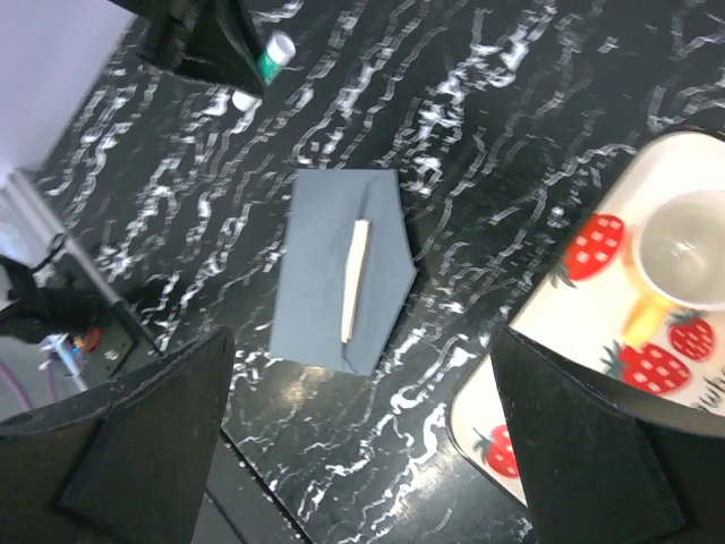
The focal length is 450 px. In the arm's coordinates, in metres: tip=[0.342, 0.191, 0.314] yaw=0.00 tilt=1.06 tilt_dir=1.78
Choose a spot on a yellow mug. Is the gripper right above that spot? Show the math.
Yellow mug: pixel (675, 254)
Where the gripper would land: (477, 341)
Offset right in the image ≈ 0.168 m
Offset up in the image ≈ 0.069 m
Image right, in the arm's axes = (cos(yaw), sin(yaw)) = (cos(0.00), sin(0.00)) = (1.000, 0.000)
Image up, in the arm's axes = (-sin(yaw), cos(yaw)) = (0.000, 1.000)
Move = offset right × image right + offset up × image up = 0.168 × (1.000, 0.000) + 0.069 × (0.000, 1.000) = (0.168, 0.069) m
Target = tip + move = (0.342, 0.191) + (0.168, 0.069) = (0.510, 0.260) m
Distance to move = √(0.168² + 0.069²) = 0.182 m
Lined up (within 0.02 m)? 0.182 ≥ 0.02, so no
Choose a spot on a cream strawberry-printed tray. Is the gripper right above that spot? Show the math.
Cream strawberry-printed tray: pixel (574, 312)
Where the gripper would land: (477, 341)
Offset right in the image ≈ 0.088 m
Offset up in the image ≈ 0.024 m
Image right, in the arm's axes = (cos(yaw), sin(yaw)) = (cos(0.00), sin(0.00)) = (1.000, 0.000)
Image up, in the arm's axes = (-sin(yaw), cos(yaw)) = (0.000, 1.000)
Move = offset right × image right + offset up × image up = 0.088 × (1.000, 0.000) + 0.024 × (0.000, 1.000) = (0.088, 0.024) m
Target = tip + move = (0.342, 0.191) + (0.088, 0.024) = (0.430, 0.215) m
Distance to move = √(0.088² + 0.024²) = 0.091 m
Lined up (within 0.02 m)? 0.091 ≥ 0.02, so no
